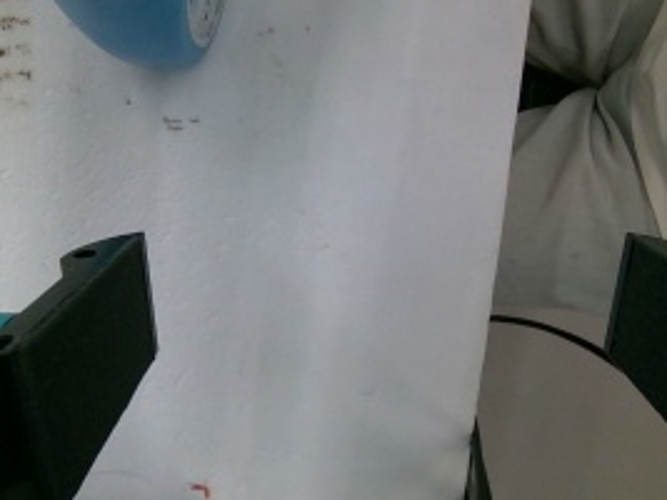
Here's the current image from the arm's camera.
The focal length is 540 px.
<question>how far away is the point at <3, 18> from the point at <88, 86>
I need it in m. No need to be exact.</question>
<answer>That's roughly 0.04 meters.</answer>
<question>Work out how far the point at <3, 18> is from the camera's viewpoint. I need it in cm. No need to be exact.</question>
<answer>Approximately 23 centimeters.</answer>
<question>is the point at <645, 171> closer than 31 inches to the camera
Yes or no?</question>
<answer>yes</answer>
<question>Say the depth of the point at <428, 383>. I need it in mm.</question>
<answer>Maybe 287 millimeters.</answer>
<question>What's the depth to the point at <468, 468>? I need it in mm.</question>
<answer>The camera is 302 millimeters from the point at <468, 468>.</answer>
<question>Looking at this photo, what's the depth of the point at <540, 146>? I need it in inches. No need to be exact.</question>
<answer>It's about 16 inches away.</answer>
